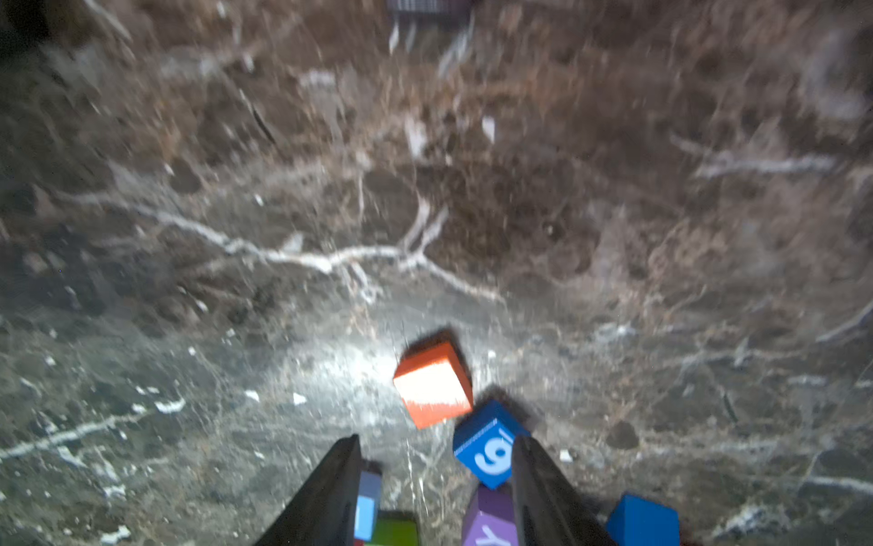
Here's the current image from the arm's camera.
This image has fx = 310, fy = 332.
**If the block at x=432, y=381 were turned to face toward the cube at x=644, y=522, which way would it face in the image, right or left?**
right

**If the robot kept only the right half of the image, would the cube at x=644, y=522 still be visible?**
yes

